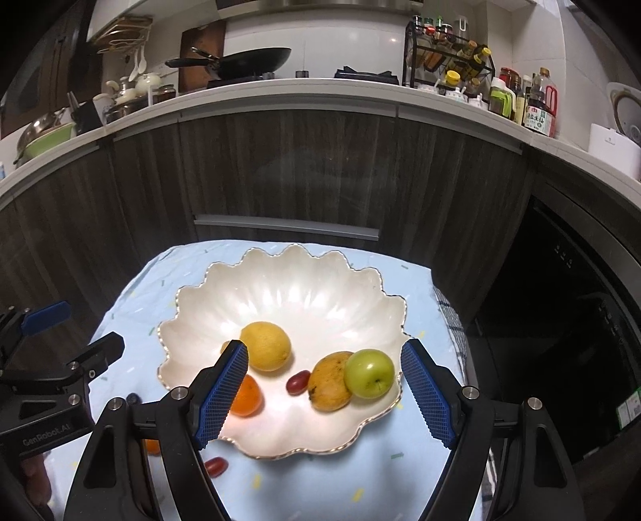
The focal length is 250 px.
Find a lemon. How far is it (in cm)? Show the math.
Position in the image: (268, 344)
Opposite edges: (257, 321), (276, 369)
Apparent span = sqrt((276 - 257)**2 + (369 - 321)**2) = 52 px
True span ~ 5.5 cm
Distance from the camera = focal length * true span / apparent span = 250 * 5.5 / 52 = 26.4 cm
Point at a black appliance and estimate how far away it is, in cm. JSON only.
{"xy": [345, 73], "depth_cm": 55.3}
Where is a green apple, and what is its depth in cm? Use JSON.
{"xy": [370, 373], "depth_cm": 20.1}
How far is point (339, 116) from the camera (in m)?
0.48
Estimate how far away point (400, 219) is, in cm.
62.3
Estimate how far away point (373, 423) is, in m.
0.22
